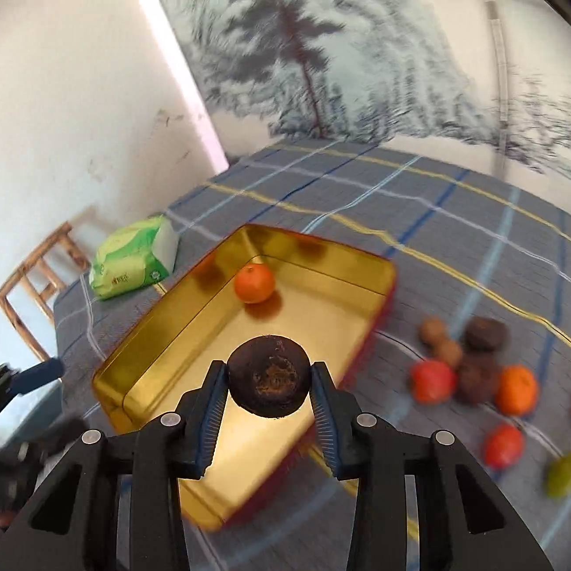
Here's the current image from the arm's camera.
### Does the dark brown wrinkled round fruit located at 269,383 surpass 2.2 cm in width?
yes

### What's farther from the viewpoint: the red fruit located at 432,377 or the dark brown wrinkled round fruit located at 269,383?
Looks like the red fruit.

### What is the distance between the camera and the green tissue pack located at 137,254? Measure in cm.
Somewhere near 32.3 cm.

